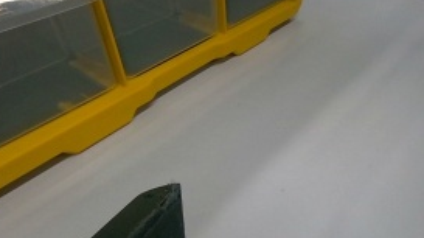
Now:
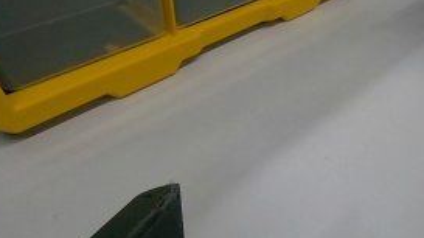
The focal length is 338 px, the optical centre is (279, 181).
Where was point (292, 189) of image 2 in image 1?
[251, 225]
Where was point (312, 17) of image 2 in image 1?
[263, 49]
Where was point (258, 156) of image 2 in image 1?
[217, 196]
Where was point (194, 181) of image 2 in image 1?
hidden
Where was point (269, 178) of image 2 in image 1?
[228, 217]
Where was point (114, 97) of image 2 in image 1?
[69, 154]
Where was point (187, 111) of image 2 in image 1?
[144, 159]
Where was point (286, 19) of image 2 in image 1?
[238, 53]
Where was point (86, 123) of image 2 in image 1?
[44, 184]
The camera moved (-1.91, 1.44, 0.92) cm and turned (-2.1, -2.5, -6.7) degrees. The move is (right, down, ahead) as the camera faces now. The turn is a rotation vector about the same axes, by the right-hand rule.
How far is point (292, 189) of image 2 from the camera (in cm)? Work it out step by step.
Match in image 1: (251, 225)
Lens distortion: small
Corrected for the turn = (251, 225) rotated by (2.1, 2.5, 6.7) degrees = (262, 210)
Parallax in x = 262 - 292 = -30 px
Pixels from centre = 262 - 279 = -17 px
Depth = (focal length * move right - pixels from centre * move ahead) / parallax = (338 * (-1.91) - (-17) * 0.92) / (-30) = (-645.58 - (-15.64)) / (-30) = -629.94 / (-30) = 21.0 cm
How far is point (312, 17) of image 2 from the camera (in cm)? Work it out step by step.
Match in image 1: (263, 49)
Lens distortion: small
Corrected for the turn = (263, 49) rotated by (2.1, 2.5, 6.7) degrees = (294, 34)
Parallax in x = 294 - 312 = -18 px
Pixels from centre = 294 - 279 = 15 px
Depth = (focal length * move right - pixels from centre * move ahead) / parallax = (338 * (-1.91) - 15 * 0.92) / (-18) = (-645.58 - 13.8) / (-18) = -659.38 / (-18) = 36.6 cm
